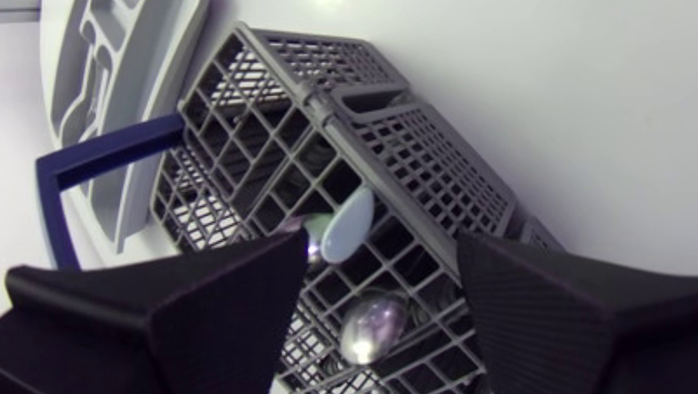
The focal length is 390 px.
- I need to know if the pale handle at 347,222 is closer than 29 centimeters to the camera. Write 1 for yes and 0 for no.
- 1
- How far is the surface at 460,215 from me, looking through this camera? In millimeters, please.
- About 168 millimeters.
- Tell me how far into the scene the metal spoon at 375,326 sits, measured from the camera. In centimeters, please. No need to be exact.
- It's 14 centimeters away.
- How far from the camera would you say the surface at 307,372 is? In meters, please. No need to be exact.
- 0.20 meters from the camera.
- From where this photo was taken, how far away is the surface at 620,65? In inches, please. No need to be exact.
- Looks like 7 inches.
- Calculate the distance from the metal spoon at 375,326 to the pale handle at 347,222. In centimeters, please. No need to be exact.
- It's about 4 centimeters.
